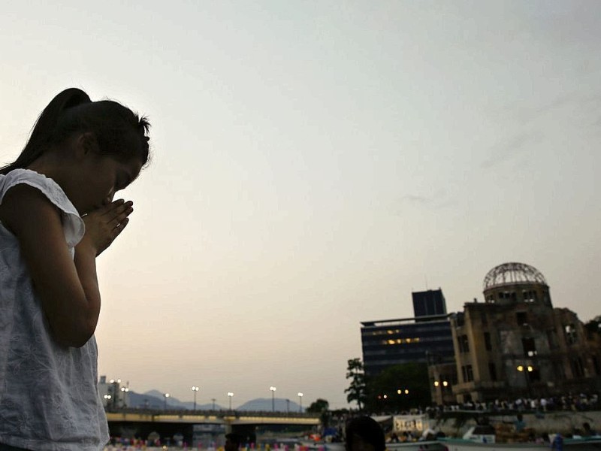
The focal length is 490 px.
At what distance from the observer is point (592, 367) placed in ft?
187

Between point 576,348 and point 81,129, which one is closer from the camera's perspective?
point 81,129

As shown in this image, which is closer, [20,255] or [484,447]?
[20,255]

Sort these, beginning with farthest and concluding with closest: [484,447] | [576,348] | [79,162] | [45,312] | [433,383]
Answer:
[433,383] → [576,348] → [484,447] → [79,162] → [45,312]

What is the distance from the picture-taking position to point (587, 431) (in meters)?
29.4

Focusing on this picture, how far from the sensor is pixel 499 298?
69.0 metres

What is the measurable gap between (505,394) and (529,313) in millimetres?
11502

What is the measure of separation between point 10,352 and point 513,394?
6754 cm

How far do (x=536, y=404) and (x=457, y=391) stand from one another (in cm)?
1999

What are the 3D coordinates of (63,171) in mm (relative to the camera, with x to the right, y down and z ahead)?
(-798, -181, 1643)

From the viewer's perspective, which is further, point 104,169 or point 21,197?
point 104,169

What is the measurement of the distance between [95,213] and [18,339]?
51cm

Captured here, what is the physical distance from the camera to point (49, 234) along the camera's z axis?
1.42m

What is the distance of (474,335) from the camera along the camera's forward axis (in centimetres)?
6309

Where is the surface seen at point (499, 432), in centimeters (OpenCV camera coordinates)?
(1030, 1069, 2520)

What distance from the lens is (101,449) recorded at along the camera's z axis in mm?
1479

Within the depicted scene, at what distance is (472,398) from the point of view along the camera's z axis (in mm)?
61969

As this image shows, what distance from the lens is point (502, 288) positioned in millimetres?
69000

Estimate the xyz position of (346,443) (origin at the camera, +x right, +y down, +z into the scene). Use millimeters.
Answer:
(494, 2334, 5219)

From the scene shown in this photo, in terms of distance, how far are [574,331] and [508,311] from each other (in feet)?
26.1

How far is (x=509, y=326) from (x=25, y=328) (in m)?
69.4

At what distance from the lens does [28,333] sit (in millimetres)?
1367

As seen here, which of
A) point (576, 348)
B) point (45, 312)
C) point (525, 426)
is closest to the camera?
point (45, 312)
